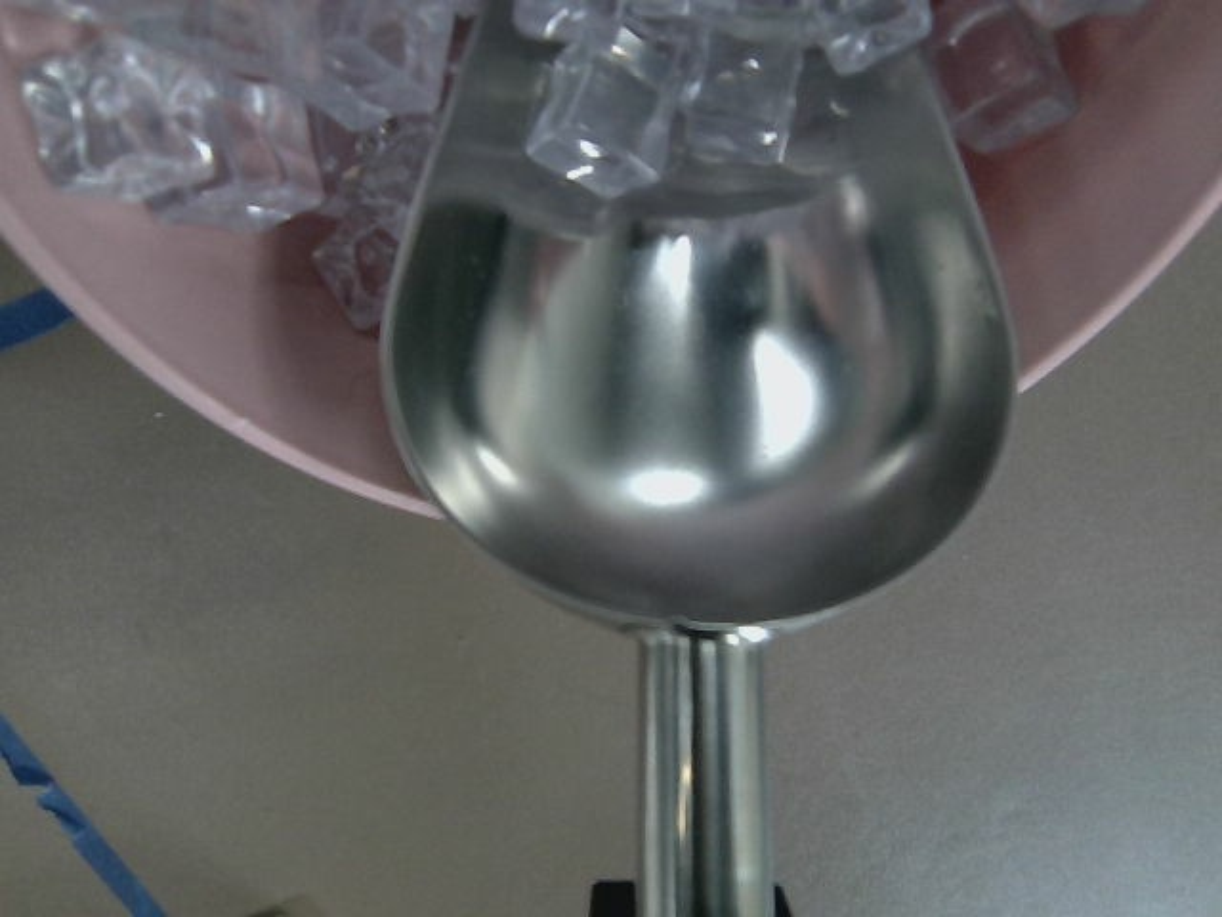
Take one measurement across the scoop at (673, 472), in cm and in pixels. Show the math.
Real size ≈ 9.3 cm
Edges: (395, 437), (967, 509)
Apparent size = sqrt((967 - 395)^2 + (509 - 437)^2) = 577 px
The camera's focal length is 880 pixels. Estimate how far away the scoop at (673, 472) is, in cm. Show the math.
Distance from the camera = focal length * real size / apparent size = 880 * 9.3 / 577 = 14.2 cm
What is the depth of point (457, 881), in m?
0.301
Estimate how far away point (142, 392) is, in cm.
23.4
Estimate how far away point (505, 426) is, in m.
0.138
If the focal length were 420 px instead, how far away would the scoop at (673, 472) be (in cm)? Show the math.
Distance from the camera = focal length * real size / apparent size = 420 * 9.3 / 577 = 6.8 cm
